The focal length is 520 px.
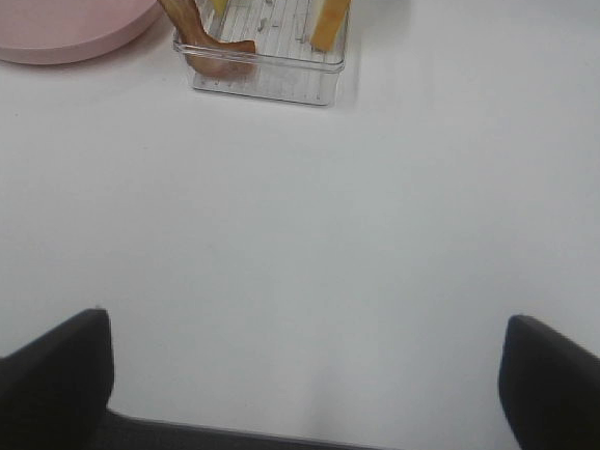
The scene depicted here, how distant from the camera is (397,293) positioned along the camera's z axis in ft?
1.15

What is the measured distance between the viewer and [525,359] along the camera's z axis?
0.360 feet

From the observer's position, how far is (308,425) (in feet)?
1.00

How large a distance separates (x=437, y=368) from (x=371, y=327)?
0.156 ft

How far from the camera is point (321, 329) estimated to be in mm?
335

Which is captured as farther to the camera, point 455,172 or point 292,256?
point 455,172

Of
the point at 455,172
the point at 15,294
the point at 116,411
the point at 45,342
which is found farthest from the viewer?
the point at 455,172

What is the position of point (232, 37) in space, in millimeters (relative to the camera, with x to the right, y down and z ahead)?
(-61, -169, 467)

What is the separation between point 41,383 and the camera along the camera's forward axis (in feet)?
0.30

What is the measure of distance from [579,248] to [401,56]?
22.2 centimetres

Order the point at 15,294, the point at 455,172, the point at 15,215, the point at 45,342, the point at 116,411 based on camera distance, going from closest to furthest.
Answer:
1. the point at 45,342
2. the point at 116,411
3. the point at 15,294
4. the point at 15,215
5. the point at 455,172

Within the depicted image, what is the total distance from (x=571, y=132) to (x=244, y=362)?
0.33 meters

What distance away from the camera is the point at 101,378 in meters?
0.11

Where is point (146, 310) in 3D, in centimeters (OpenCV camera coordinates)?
(-9.8, 5.5, 33.6)

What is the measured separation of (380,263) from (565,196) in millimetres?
160

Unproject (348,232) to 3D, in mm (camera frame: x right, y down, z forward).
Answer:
(35, 6, 371)

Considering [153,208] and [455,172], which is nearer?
[153,208]

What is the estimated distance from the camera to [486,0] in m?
0.51

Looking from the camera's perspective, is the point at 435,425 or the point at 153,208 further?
the point at 153,208

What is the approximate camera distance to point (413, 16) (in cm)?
49.5

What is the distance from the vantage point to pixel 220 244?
36.2 centimetres

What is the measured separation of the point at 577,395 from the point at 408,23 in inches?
17.99

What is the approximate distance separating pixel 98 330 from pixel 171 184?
11.17 inches
